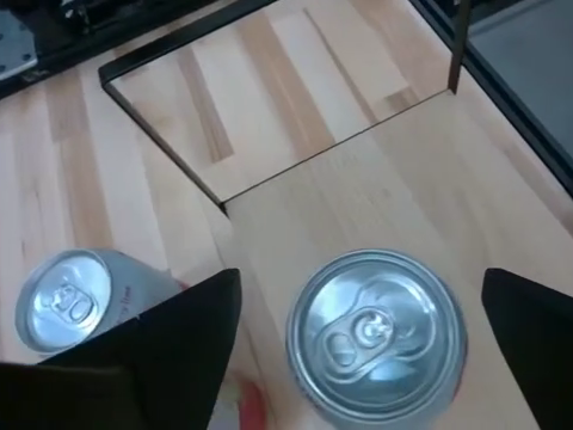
Give me the range from the camera to the point at [413, 154].
A. 15.9 centimetres B. 27.8 centimetres
Answer: B.
Please tell me the depth of the point at [314, 299] as seen from the camera.
A. 13.8 centimetres B. 5.2 centimetres C. 8.4 centimetres
Answer: A.
Estimate the distance from the camera to the point at [97, 123].
A. 45.1 centimetres B. 98.8 centimetres C. 216.7 centimetres
Answer: A.
Need to know the nearer one: the point at [56, 71] or the point at [53, 220].
A. the point at [56, 71] B. the point at [53, 220]
Answer: B.
Let me know the depth of the point at [10, 277].
A. 115.6 centimetres B. 22.1 centimetres C. 66.6 centimetres D. 38.3 centimetres
Answer: D.
Estimate the distance from the camera to the point at [427, 40].
A. 77.4 centimetres B. 154.3 centimetres C. 19.5 centimetres D. 38.9 centimetres
Answer: D.
What is the true 3D distance from the point at [413, 154] to the point at [10, 277]?
A. 17.5 centimetres B. 3.7 centimetres C. 37.8 centimetres D. 8.1 centimetres
Answer: C.
The point at [314, 299] to the point at [97, 123], how far?
A. 14.6 centimetres B. 24.2 centimetres C. 40.3 centimetres
Answer: C.
